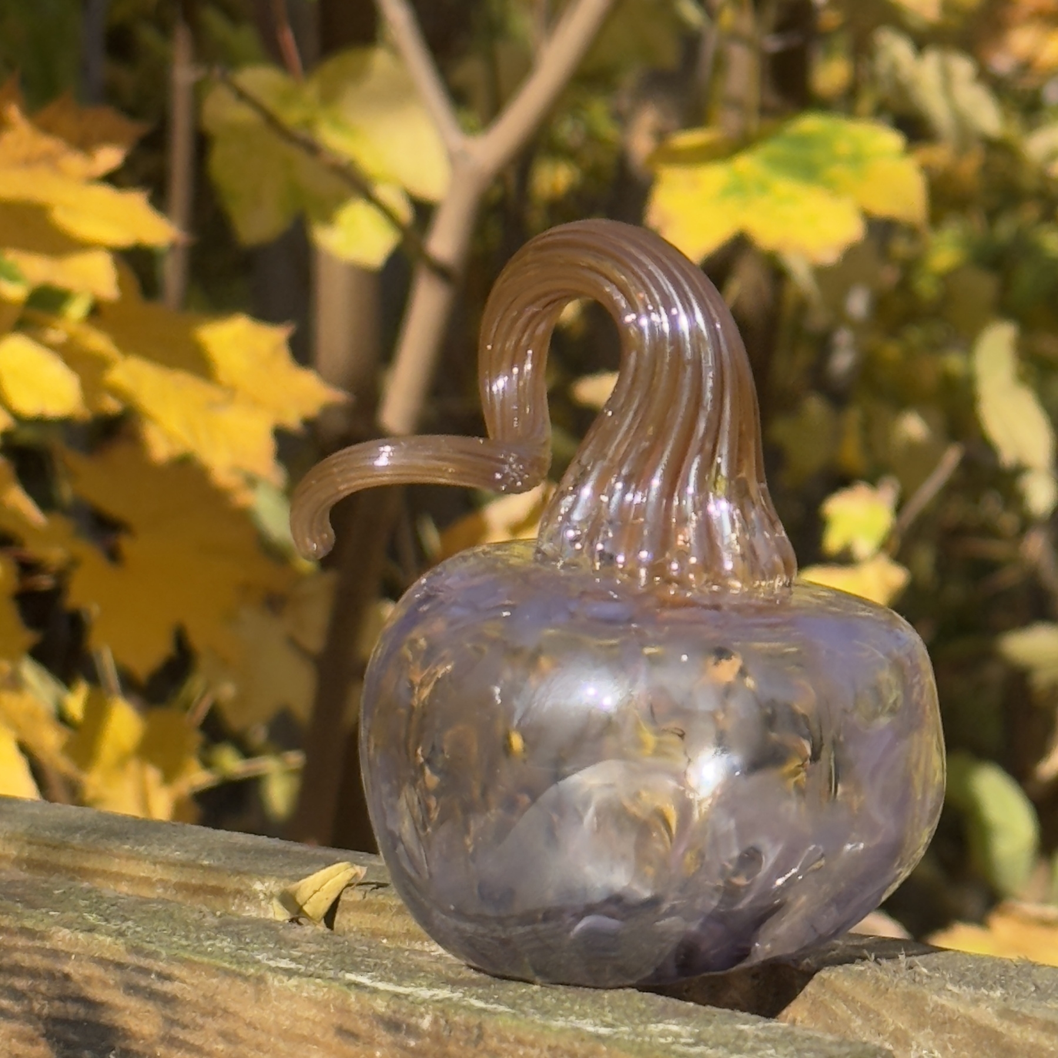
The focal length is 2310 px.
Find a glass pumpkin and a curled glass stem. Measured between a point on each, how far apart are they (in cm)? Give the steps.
Glass pumpkin: at (630, 665), depth ≈ 36.5 cm
Curled glass stem: at (638, 440), depth ≈ 39.1 cm
Offset across the image ≈ 3.7 cm
Depth offset = 39.1 - 36.5 = 2.6 cm
Straight-line distance = sqrt(offset across the image^2 + depth offset^2) = sqrt(3.7^2 + 2.6^2) = 4.5 cm
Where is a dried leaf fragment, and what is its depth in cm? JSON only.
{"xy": [317, 892], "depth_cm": 41.2}
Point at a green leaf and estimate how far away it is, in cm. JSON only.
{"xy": [790, 190], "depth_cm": 67.5}
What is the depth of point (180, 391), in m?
0.61
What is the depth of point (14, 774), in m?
0.58
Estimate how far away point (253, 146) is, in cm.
70.5
